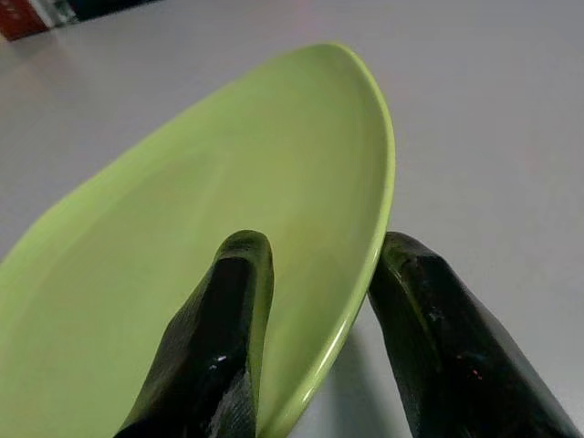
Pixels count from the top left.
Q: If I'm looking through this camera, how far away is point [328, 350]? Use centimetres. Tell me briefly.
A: Around 7.1 centimetres.
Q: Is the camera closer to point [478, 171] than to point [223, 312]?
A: no
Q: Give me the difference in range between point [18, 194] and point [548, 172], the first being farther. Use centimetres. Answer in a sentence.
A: Point [18, 194] sits 12.8 centimetres further back.
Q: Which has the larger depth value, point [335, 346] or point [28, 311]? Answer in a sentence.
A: Point [28, 311] is deeper.
